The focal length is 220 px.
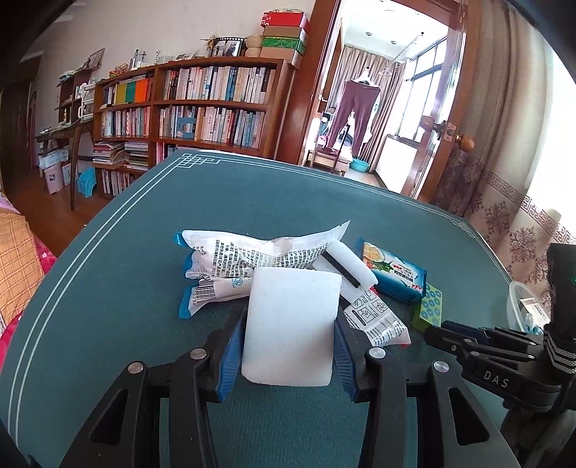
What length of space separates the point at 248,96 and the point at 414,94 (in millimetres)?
3473

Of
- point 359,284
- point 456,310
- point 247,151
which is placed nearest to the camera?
point 359,284

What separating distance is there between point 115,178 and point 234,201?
1.832 metres

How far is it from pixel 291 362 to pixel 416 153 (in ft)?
5.213

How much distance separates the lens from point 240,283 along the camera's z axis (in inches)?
5.91

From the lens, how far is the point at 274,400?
0.387ft

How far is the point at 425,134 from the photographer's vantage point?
1.083 meters

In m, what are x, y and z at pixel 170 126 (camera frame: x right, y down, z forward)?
(-0.762, -0.805, 1.094)

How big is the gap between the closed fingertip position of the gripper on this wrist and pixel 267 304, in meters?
0.035

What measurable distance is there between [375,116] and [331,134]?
1986 mm

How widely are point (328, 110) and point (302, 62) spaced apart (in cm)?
222.7

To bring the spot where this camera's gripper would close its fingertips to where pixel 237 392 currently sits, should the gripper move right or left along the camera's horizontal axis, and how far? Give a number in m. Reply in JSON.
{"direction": "left", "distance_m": 0.032}

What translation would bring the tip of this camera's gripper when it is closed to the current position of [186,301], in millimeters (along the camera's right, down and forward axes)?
(-75, 0, 15)

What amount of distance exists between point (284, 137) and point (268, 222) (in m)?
1.137

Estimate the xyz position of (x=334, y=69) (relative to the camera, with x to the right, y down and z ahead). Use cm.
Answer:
(84.2, -348.1, 306.2)

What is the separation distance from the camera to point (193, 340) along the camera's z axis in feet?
0.449

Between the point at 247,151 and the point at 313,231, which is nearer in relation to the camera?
the point at 313,231

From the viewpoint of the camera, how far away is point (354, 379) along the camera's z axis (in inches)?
2.61

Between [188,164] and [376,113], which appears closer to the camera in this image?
[188,164]

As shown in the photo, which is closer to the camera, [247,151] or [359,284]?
[359,284]

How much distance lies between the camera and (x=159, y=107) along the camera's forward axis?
3.315 ft

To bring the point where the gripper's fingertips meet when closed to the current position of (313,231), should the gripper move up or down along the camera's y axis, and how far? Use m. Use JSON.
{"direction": "up", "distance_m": 0.062}

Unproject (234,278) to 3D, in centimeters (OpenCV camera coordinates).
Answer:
(-3.8, 1.7, 14.9)

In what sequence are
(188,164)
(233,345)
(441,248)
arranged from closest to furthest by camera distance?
(233,345)
(441,248)
(188,164)

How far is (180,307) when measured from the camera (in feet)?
0.467

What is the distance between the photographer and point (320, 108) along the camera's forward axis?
2506 millimetres

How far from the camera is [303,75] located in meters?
0.944
